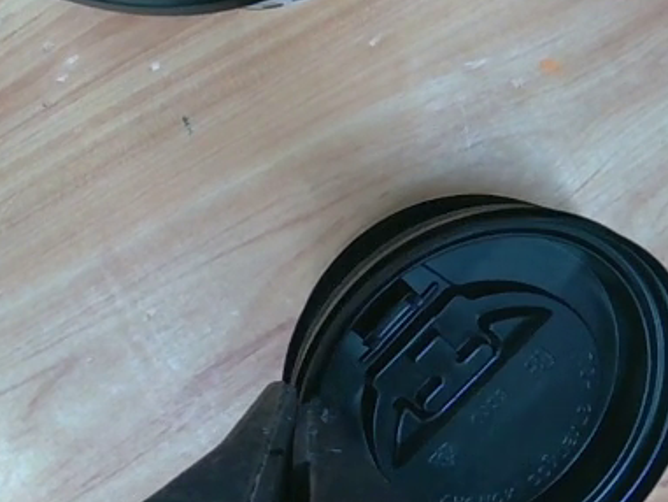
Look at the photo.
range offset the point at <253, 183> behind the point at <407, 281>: 32 millimetres.
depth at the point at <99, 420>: 218 millimetres.
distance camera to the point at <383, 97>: 200 millimetres.
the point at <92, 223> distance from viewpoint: 209 millimetres.
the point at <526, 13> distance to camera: 195 millimetres.
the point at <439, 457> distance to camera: 177 millimetres.
